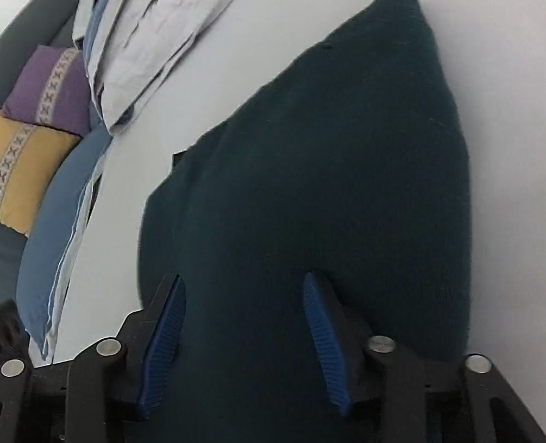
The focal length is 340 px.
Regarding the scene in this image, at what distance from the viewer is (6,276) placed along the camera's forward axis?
1027mm

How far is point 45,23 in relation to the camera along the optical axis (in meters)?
1.267

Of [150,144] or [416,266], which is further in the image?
[150,144]

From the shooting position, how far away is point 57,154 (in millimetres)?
1121

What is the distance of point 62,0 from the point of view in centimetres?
133.7

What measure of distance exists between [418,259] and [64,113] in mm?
1434

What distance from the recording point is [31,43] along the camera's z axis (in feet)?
3.981

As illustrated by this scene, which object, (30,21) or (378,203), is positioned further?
(30,21)

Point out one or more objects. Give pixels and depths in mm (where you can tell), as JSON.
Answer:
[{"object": "yellow cushion", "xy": [9, 169], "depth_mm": 1019}, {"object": "garment", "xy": [336, 173]}, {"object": "purple cushion", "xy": [53, 93], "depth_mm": 1121}]

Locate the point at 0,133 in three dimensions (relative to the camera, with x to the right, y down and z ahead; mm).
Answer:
(-1154, -358, 1040)

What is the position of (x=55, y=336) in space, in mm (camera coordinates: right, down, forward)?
(-590, 329, 740)

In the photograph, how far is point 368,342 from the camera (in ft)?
0.278

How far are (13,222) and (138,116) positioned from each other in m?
0.791

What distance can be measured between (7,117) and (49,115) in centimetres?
24.6

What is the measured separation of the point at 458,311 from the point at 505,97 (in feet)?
0.355

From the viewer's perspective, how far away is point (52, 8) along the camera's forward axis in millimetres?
1299

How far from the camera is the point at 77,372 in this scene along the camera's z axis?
65 mm
